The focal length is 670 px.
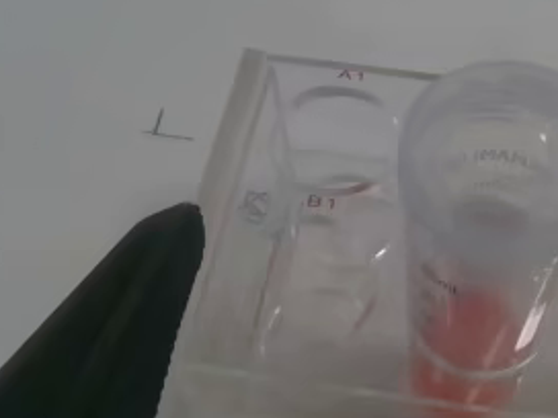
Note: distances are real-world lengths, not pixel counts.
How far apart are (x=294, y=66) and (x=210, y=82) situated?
3.2 cm

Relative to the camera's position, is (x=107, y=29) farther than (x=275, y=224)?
Yes

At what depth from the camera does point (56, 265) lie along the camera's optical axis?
8.97 inches

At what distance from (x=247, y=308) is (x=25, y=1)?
167 mm

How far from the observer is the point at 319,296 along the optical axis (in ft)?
0.67

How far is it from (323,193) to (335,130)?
28 mm

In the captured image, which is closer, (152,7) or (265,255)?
(265,255)

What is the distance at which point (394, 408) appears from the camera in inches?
7.33

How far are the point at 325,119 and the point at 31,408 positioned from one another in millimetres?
179

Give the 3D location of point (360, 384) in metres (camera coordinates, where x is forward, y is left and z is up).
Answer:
(0.190, -0.024, -0.051)

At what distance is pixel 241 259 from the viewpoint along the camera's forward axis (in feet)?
0.72

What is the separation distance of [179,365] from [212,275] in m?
0.03

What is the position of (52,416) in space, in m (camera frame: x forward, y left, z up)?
(0.079, 0.025, -0.024)

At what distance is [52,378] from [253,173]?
0.16 metres

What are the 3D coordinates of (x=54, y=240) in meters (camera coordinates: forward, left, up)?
(0.233, 0.072, -0.011)

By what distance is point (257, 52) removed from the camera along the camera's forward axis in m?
0.27

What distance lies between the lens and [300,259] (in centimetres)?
21.2

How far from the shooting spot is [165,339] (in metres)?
0.10

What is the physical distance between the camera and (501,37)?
0.26 meters

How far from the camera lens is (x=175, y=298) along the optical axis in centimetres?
10.9

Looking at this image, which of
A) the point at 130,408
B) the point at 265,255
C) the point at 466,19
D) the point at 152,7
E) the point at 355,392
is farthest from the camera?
the point at 152,7

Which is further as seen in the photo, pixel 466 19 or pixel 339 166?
pixel 466 19

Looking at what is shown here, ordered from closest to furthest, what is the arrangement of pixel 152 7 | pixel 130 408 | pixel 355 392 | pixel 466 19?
pixel 130 408 → pixel 355 392 → pixel 466 19 → pixel 152 7
